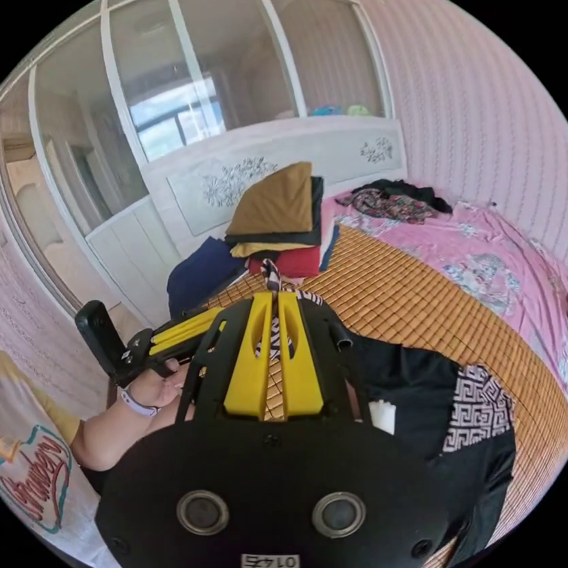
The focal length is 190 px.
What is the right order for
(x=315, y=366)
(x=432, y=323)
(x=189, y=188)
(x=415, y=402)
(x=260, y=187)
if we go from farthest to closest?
(x=189, y=188)
(x=260, y=187)
(x=432, y=323)
(x=415, y=402)
(x=315, y=366)

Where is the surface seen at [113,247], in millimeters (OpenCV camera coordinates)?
(-977, -224, 813)

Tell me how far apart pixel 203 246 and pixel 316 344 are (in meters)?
0.736

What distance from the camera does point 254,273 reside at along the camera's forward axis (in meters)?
0.701

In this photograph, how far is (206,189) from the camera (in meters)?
0.809

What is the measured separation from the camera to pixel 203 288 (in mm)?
636

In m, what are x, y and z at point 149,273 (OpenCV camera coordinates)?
(-0.828, -0.075, 1.001)

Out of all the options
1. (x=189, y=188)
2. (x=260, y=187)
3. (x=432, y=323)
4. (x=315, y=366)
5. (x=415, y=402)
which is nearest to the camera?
(x=315, y=366)

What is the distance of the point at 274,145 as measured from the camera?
84.5 centimetres

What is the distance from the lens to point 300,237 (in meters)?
0.555

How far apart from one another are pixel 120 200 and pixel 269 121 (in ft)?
2.902

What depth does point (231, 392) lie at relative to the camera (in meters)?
0.060

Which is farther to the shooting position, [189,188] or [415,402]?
[189,188]

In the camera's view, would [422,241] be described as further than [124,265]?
No

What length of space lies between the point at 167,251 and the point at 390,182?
1444mm

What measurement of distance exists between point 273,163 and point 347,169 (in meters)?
0.518

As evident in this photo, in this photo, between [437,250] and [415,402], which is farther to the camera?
[437,250]

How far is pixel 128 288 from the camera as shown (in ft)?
3.166

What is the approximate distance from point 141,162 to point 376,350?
3.827 ft

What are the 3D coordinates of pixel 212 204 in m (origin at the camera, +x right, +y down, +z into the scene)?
(-0.346, -0.395, 0.857)

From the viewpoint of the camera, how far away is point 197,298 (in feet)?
2.059

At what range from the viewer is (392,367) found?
0.354m

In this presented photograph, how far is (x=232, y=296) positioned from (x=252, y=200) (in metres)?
0.333
